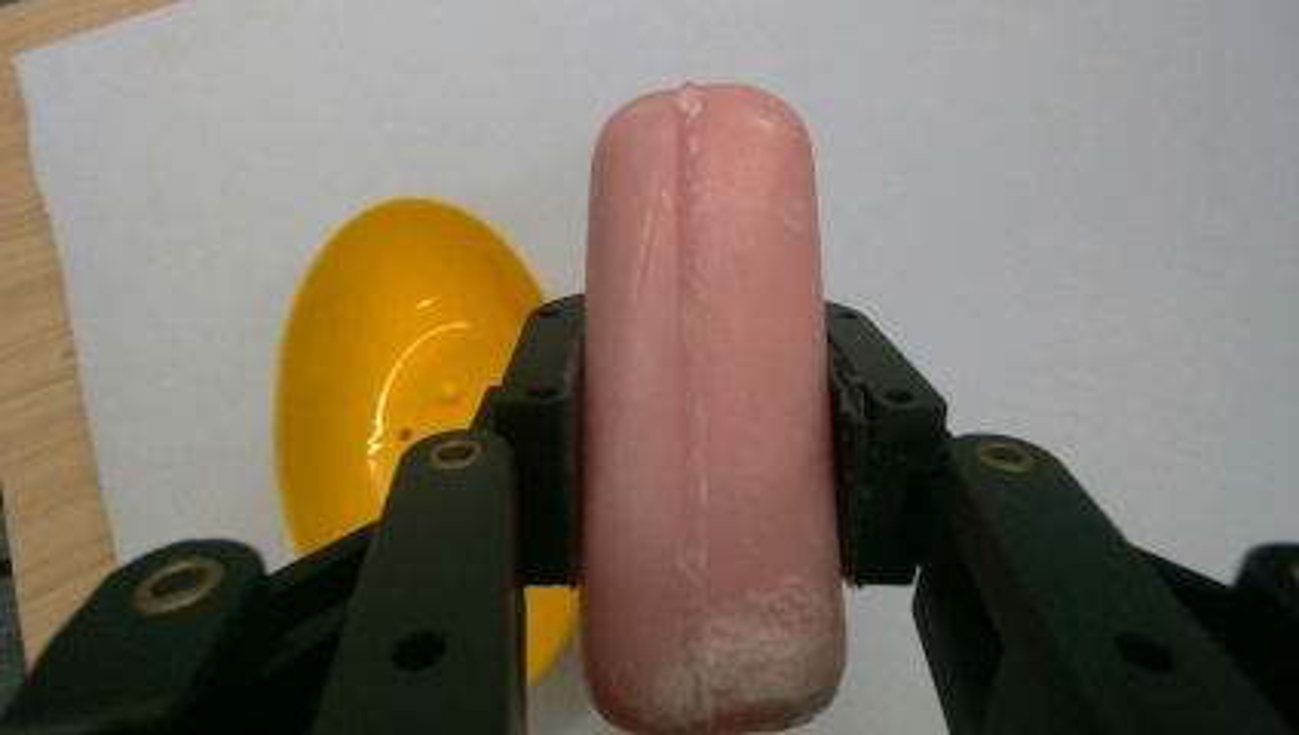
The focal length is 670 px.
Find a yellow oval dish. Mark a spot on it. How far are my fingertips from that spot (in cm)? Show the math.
Where the fingertips would meet: at (679, 339), depth ≈ 10.8 cm
Yellow oval dish: at (396, 381), depth ≈ 18.9 cm
Ahead = object depth - fingertip depth = 18.9 - 10.8 = 8.1 cm
Right of the fingertips ≈ -7.7 cm
Down from the fingertips ≈ 0.8 cm
Straight-line distance = √(ahead² + right² + down²) = √(8.1² + (-7.7)² + 0.8²) = 11.2 cm
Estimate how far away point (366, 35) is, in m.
0.276
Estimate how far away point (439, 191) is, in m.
0.247
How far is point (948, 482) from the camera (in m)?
0.075
